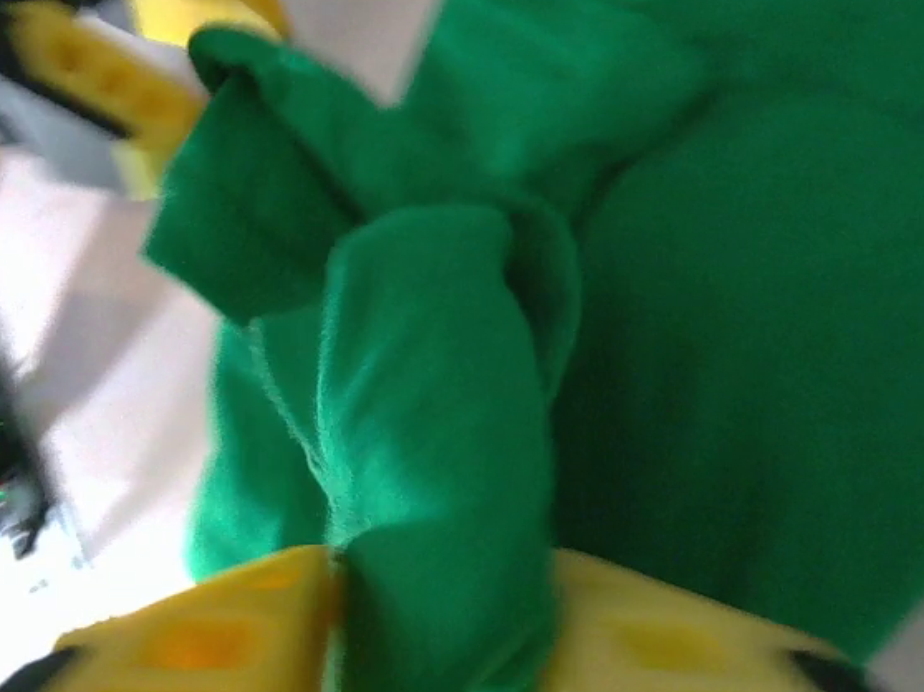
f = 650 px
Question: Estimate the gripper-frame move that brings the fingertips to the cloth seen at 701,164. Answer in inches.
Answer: right 2.9 in, up 1.4 in and forward 4.5 in

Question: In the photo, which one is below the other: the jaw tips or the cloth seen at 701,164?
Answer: the jaw tips

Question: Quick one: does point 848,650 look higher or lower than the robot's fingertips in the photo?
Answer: lower

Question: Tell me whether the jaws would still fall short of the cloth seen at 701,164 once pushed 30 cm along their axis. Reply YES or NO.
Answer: NO

